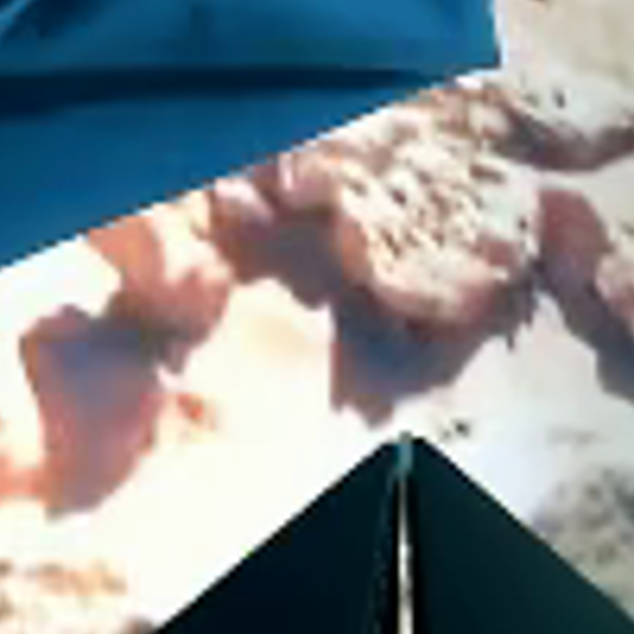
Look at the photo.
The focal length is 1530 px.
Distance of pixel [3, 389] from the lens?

39.7 cm

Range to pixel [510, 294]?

47.5 cm

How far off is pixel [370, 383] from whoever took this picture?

45.0 cm

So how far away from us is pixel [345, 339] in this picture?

44.6 cm

